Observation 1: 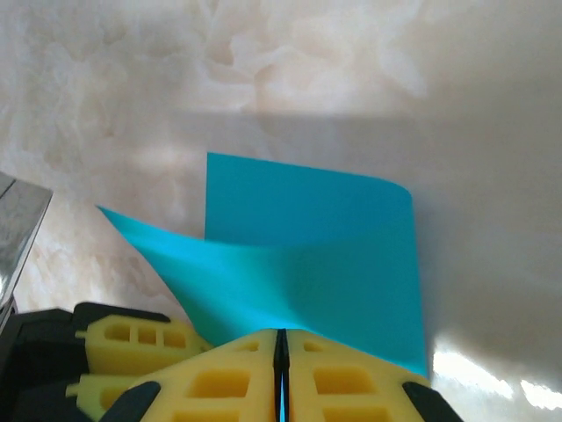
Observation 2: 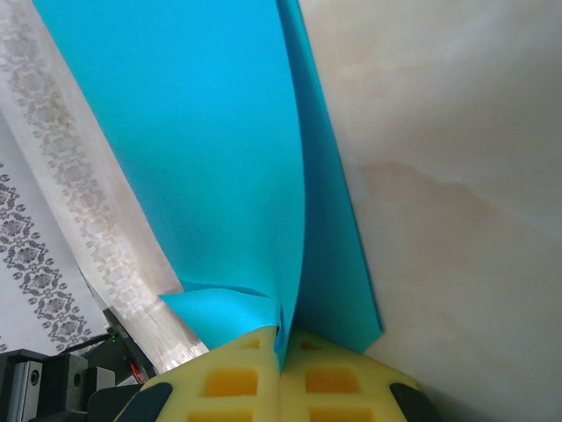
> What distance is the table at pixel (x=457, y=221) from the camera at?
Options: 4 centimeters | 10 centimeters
4 centimeters
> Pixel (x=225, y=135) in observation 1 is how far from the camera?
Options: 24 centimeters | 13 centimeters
13 centimeters
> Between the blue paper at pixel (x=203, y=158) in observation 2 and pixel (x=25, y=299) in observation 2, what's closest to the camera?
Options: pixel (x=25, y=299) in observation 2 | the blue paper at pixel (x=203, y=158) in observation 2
the blue paper at pixel (x=203, y=158) in observation 2
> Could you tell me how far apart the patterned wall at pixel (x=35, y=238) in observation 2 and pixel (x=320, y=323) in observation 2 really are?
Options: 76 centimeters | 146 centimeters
76 centimeters
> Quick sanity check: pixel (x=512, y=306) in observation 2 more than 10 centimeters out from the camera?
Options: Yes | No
No
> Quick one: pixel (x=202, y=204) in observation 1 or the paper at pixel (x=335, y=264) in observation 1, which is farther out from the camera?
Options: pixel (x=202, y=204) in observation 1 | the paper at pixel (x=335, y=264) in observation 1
pixel (x=202, y=204) in observation 1
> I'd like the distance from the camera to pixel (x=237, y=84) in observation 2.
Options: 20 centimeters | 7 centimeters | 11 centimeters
7 centimeters
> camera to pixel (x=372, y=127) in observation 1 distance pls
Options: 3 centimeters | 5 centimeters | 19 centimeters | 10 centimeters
10 centimeters
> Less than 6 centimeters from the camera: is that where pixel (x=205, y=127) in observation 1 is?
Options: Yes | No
No
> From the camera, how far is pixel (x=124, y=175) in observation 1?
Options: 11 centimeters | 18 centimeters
18 centimeters
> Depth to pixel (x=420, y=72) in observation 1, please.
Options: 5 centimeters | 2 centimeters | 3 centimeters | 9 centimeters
9 centimeters
